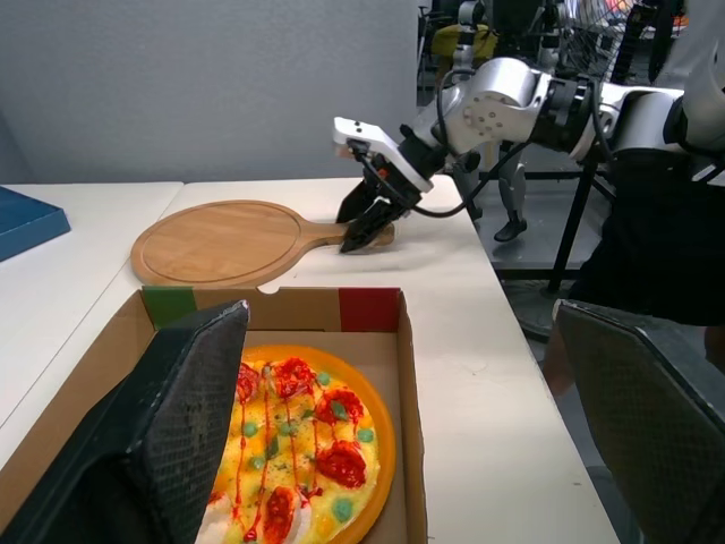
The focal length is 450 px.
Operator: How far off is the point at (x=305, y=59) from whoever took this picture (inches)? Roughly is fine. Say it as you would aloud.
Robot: Twenty-five inches
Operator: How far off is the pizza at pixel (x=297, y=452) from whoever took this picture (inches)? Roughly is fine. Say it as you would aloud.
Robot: Ten inches
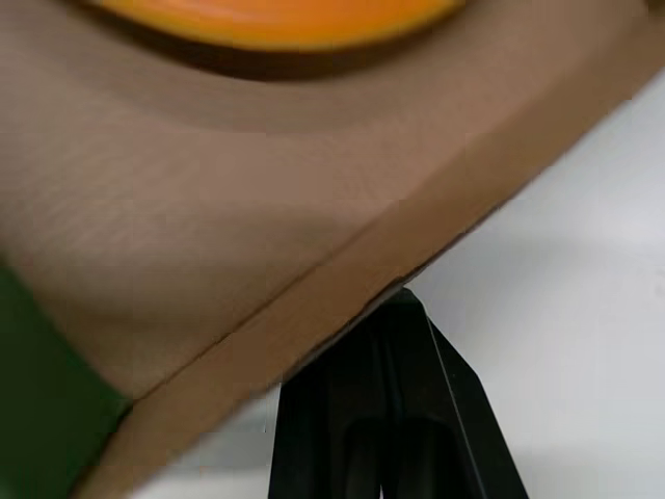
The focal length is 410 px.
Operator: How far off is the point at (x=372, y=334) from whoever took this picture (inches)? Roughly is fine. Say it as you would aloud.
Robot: Three inches
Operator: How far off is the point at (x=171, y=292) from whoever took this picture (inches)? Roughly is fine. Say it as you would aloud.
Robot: Three inches
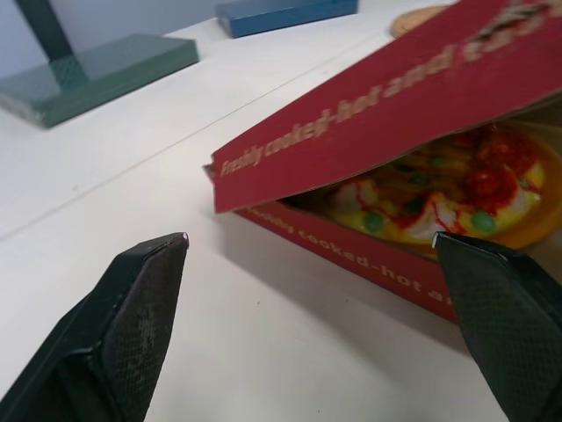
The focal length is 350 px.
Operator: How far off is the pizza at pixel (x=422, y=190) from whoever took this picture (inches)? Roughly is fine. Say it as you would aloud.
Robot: Eight inches
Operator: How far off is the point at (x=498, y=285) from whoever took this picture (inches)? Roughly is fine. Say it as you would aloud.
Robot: Three inches
